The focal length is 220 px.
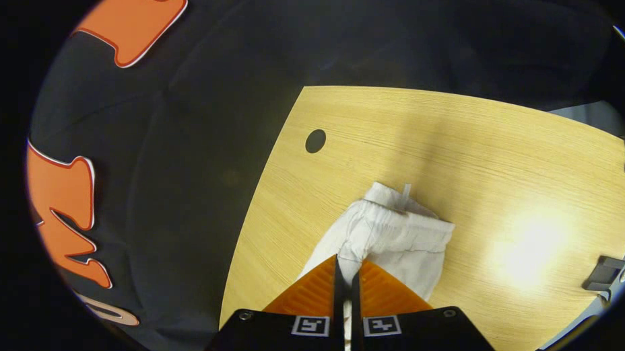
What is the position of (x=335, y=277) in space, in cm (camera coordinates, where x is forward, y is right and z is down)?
(11.1, 1.1, 6.7)

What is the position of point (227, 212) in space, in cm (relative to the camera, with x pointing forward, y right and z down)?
(47.6, -20.4, 9.9)

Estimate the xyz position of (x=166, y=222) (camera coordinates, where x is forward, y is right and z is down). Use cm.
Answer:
(35.1, -30.0, 10.8)

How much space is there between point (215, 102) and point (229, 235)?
0.359 meters

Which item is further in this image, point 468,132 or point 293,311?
point 468,132

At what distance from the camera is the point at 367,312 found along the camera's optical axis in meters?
0.075

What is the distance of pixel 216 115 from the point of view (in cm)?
36.9

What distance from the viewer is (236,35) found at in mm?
308

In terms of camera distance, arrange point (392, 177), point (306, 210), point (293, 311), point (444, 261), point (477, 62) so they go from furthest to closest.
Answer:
point (477, 62)
point (306, 210)
point (392, 177)
point (444, 261)
point (293, 311)

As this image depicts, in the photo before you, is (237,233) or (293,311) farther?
(237,233)

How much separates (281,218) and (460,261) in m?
0.335

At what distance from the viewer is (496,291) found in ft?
0.451

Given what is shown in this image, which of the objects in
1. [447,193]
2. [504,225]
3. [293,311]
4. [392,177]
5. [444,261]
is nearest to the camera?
[293,311]

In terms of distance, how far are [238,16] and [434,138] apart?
1.405 ft

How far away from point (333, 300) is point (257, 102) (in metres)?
0.443

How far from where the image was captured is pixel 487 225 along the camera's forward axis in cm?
17.6

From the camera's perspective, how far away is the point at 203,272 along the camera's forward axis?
0.461 meters

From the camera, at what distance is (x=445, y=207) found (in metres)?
0.221

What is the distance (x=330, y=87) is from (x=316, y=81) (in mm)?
88

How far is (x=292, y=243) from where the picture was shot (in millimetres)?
390

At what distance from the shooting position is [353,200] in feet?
1.059

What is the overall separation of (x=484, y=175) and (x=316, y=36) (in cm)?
48.2

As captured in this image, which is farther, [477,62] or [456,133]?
[477,62]
